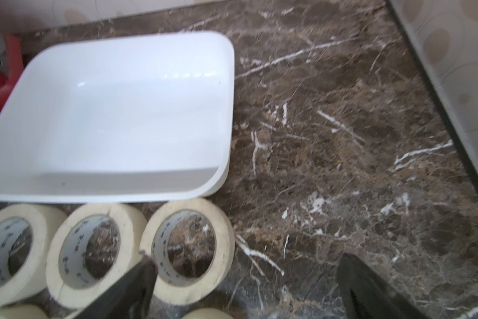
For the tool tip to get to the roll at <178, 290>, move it 8.0 cm to the left, 13.4 cm down and 6.7 cm forward.
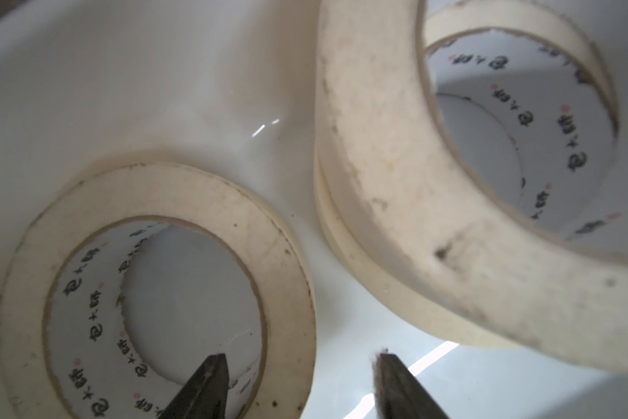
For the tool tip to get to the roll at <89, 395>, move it 8.1 cm to the left, 1.0 cm down and 0.4 cm back.
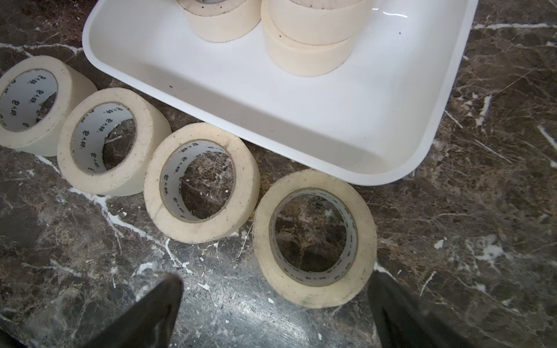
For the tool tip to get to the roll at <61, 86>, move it 26.7 cm to the left, 7.0 cm up and 19.2 cm forward.
